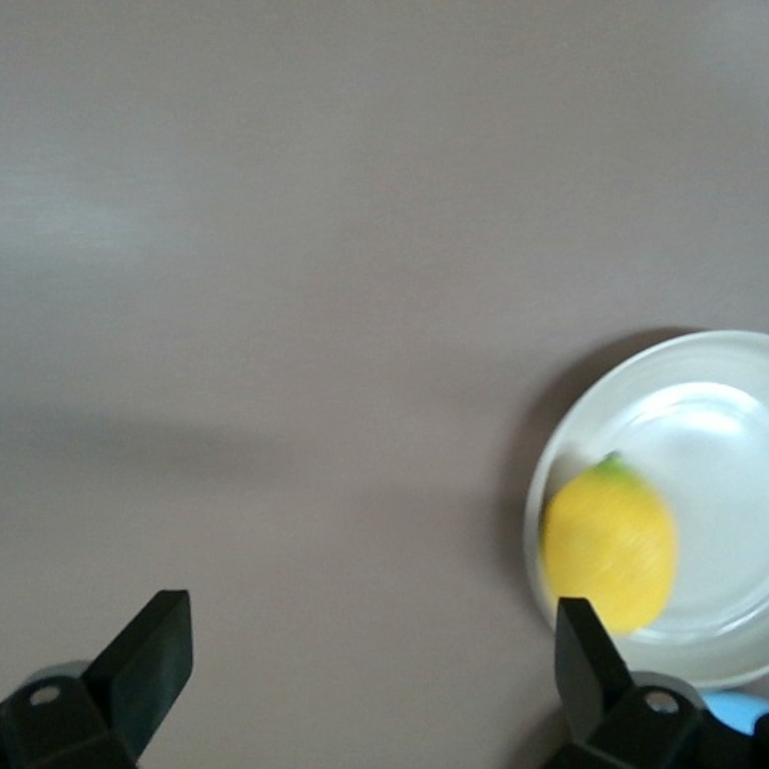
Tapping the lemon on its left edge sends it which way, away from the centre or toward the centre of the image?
away from the centre
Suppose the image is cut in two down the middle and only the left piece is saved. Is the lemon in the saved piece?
no
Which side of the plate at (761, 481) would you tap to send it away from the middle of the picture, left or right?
left
